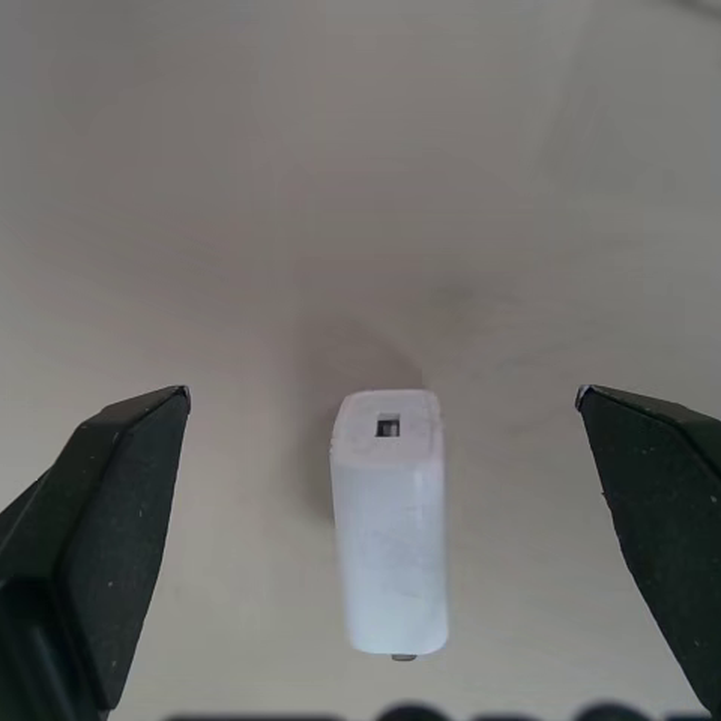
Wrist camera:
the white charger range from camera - 12.8 centimeters.
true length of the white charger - 6.2 centimeters.
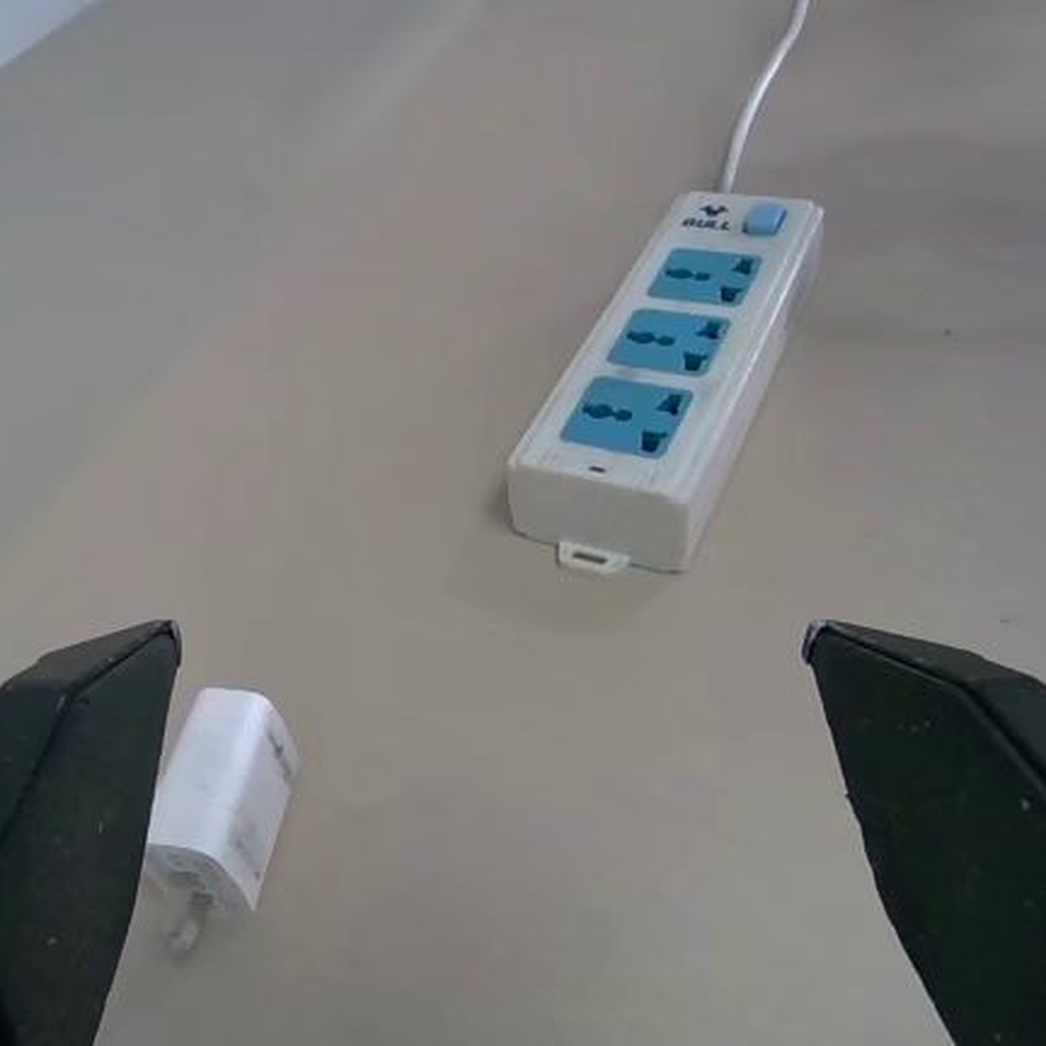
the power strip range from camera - 31.0 centimeters.
